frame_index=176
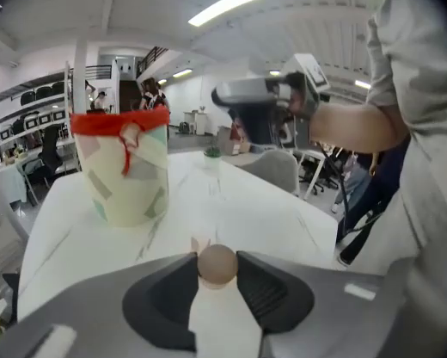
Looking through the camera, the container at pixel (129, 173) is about 17.0 centimetres away.
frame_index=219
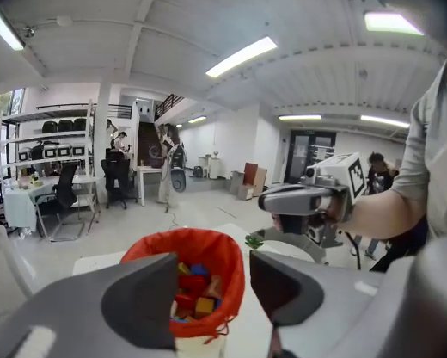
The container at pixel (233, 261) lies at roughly 17.9 centimetres from the camera.
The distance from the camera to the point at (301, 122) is 434.8 centimetres.
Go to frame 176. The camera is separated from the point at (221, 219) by 27.3 centimetres.
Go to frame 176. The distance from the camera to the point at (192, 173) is 46.2 centimetres.
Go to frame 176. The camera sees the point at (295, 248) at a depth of 22.1 centimetres.
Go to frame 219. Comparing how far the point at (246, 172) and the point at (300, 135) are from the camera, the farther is the point at (300, 135).
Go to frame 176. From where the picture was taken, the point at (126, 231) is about 20.2 centimetres away.
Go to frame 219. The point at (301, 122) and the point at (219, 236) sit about 554.4 centimetres from each other.
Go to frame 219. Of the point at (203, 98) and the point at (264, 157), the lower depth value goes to the point at (203, 98).
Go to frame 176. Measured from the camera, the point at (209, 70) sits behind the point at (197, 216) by 342.2 centimetres.
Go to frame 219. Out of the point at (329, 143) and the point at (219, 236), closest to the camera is the point at (219, 236).
